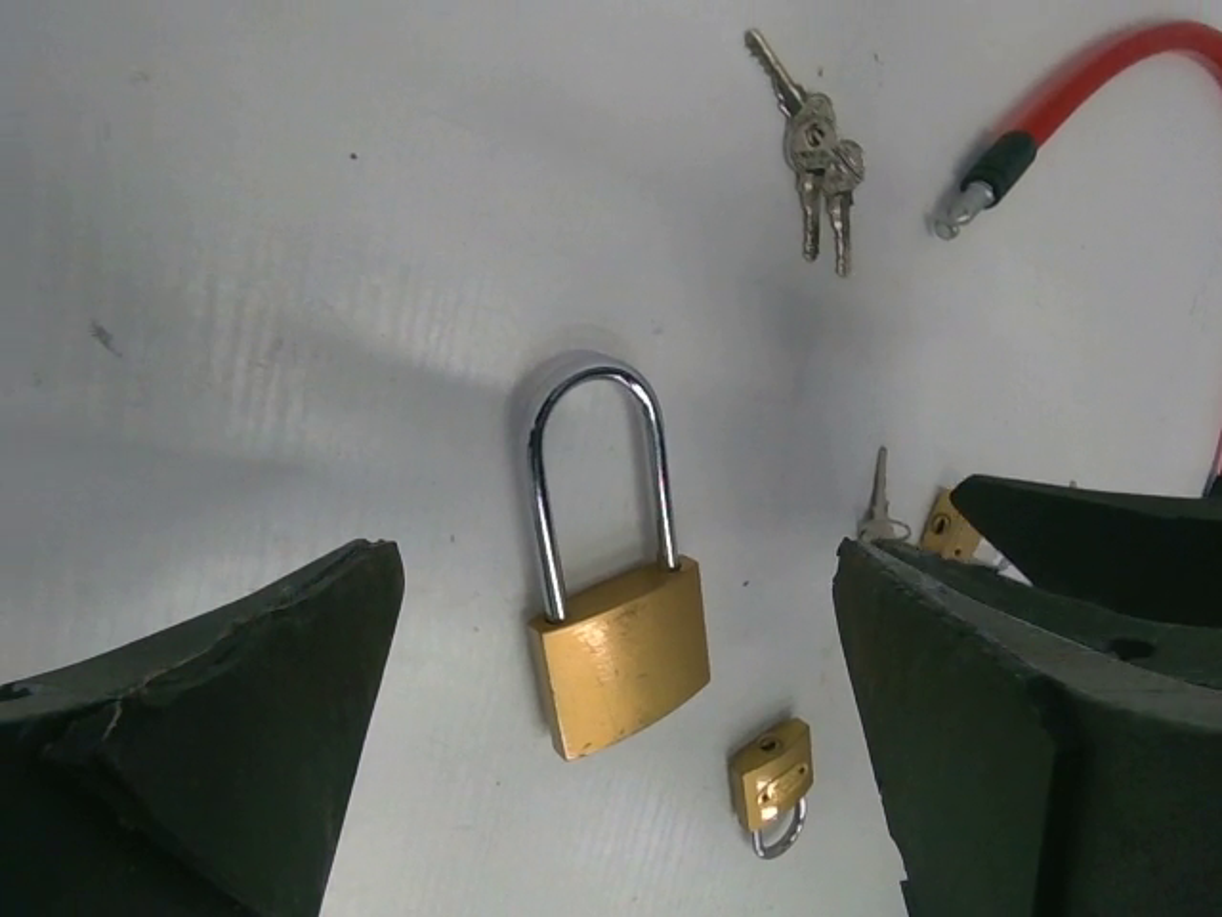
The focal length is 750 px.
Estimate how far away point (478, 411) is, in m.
0.191
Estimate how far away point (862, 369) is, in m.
0.275
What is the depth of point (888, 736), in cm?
11.8
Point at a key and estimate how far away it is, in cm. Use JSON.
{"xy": [791, 94], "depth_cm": 22.3}
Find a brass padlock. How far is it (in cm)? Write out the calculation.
Position in the image: (621, 648)
Endpoints: (587, 360), (629, 734)
Span in the image = sqrt((629 - 587)^2 + (734 - 360)^2) = 376 px
Physical span: about 11.2 cm
Distance = focal length * physical span / span in the image = 750 * 11.2 / 376 = 22.3 cm
